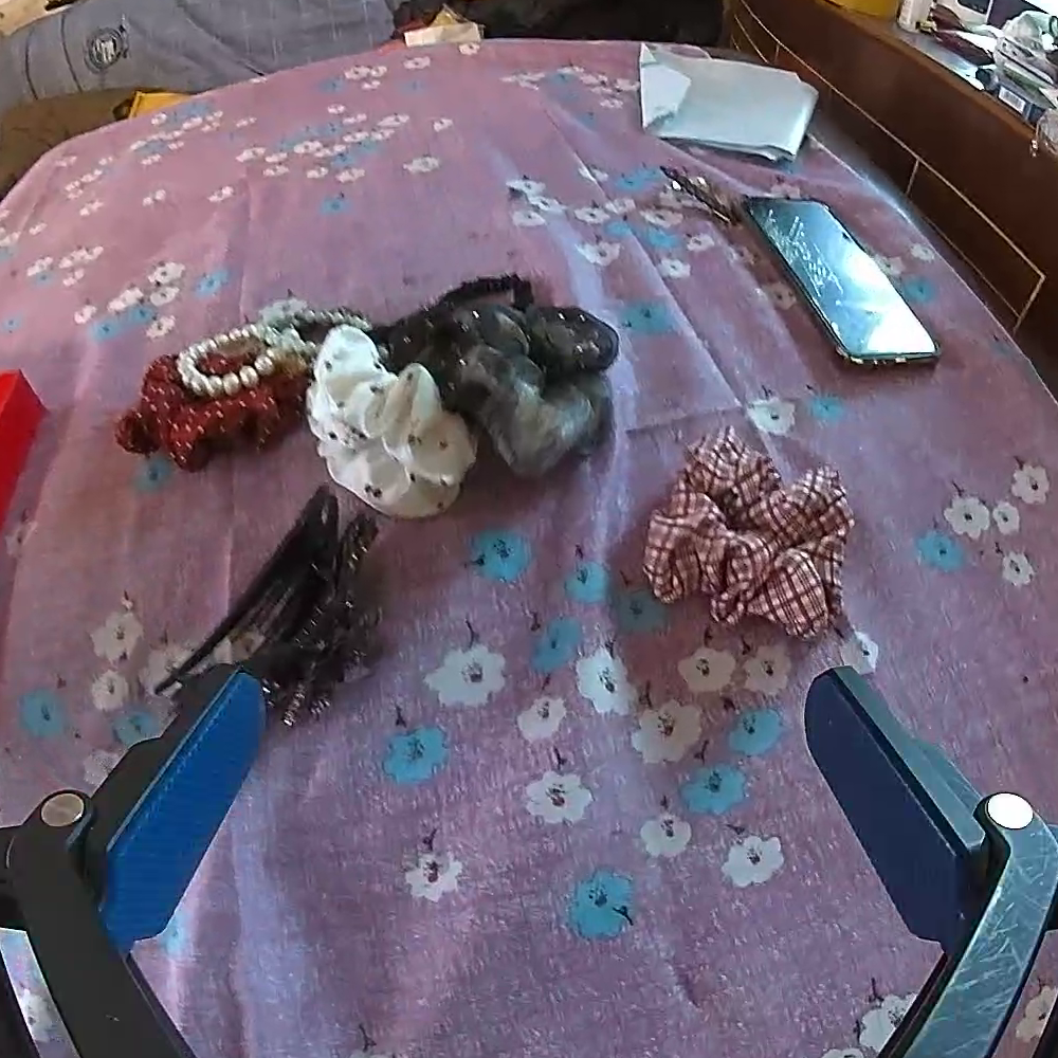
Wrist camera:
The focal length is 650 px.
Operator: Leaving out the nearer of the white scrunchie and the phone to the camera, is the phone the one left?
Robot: yes
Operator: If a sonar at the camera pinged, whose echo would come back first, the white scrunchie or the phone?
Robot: the white scrunchie
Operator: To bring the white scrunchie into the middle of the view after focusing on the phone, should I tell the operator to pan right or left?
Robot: left
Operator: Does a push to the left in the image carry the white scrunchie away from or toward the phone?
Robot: away from
